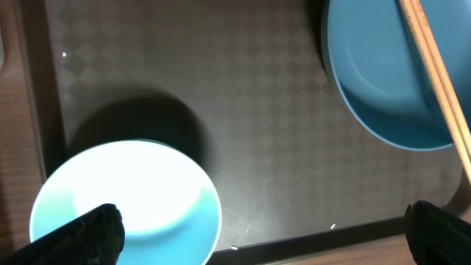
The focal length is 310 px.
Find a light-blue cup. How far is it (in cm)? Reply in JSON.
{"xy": [134, 175], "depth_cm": 24.0}
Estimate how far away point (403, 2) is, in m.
0.259
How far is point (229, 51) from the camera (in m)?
0.247
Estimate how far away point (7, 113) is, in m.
0.214
